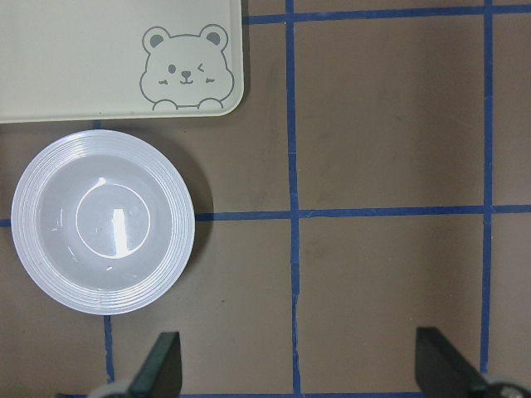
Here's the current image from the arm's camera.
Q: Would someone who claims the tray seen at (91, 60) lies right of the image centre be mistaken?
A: yes
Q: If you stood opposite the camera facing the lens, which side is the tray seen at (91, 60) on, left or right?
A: right
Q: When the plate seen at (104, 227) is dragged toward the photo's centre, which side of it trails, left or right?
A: left
